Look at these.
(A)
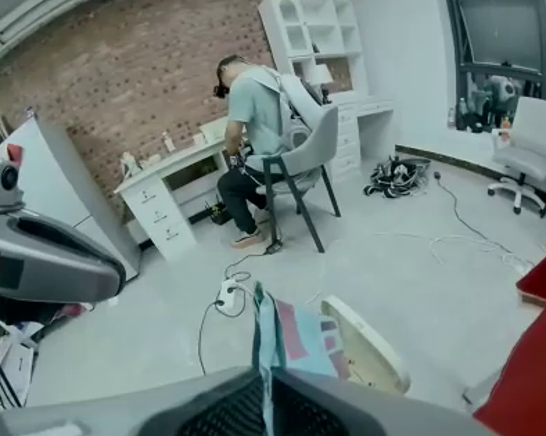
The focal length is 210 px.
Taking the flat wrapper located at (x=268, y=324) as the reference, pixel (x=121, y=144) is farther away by 5.3 feet.
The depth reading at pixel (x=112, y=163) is 5.7 feet.
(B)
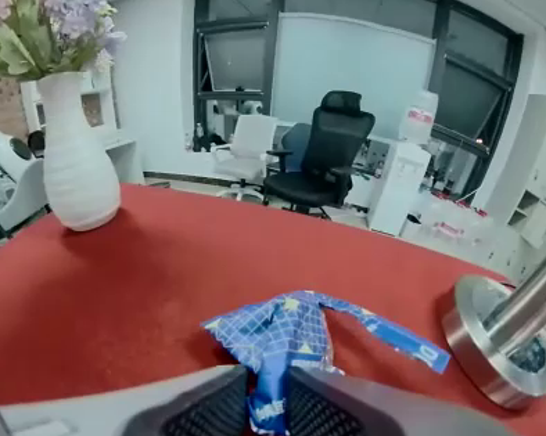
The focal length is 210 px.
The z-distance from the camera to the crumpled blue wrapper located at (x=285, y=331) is 0.3 feet.
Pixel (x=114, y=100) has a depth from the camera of 7.2 feet.
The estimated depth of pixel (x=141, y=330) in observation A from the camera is 3.5 feet.
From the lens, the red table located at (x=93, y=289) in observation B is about 0.5 feet away.
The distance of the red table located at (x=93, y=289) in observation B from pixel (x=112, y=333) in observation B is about 0.2 feet.
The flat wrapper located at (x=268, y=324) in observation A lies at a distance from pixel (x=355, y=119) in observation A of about 7.4 feet.
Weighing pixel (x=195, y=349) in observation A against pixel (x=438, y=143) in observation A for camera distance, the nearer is pixel (x=195, y=349) in observation A.
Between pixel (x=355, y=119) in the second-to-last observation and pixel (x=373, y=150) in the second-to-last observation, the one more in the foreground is pixel (x=355, y=119) in the second-to-last observation.
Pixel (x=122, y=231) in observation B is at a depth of 0.8 feet.
